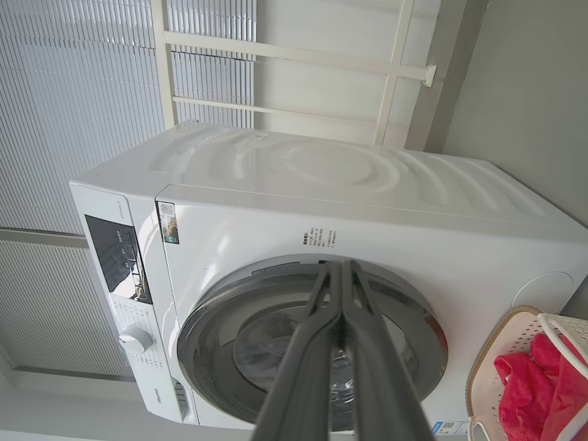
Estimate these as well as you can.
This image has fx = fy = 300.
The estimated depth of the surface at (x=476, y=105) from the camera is 37.6 in.
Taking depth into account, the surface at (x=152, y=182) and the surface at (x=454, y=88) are 42.3 in apart.
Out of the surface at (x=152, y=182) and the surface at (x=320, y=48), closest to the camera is the surface at (x=152, y=182).
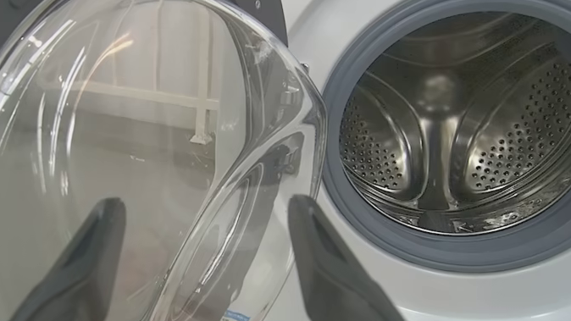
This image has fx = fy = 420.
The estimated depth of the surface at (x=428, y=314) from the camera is 23.1 in.
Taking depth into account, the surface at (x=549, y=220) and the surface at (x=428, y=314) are 7.3 in apart.
